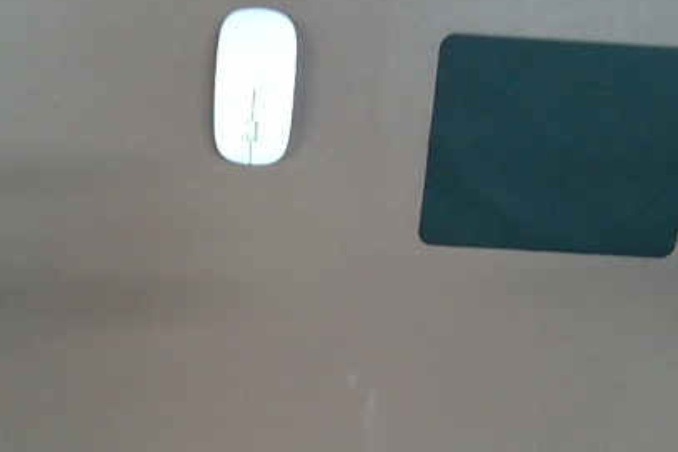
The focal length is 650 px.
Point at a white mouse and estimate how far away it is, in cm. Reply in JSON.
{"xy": [259, 37], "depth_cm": 46.4}
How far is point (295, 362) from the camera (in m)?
0.54
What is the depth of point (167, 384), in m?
0.55
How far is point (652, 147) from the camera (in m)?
0.49
